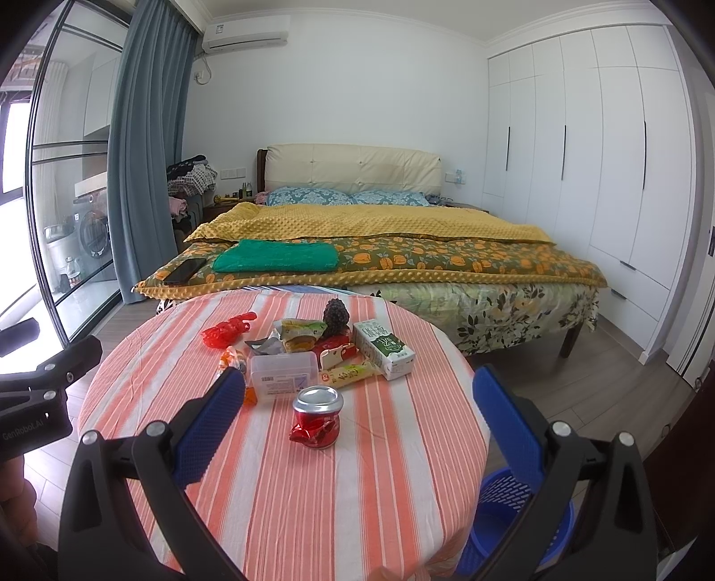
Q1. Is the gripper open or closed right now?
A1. The gripper is open, with its two blue pads spread wide apart.

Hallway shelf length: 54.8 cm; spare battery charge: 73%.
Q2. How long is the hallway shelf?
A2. 54.8 cm

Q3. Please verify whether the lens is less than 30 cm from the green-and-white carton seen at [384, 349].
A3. nope

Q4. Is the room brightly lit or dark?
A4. Brightly lit

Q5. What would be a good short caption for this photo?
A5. Cluttered striped table in a bedroom

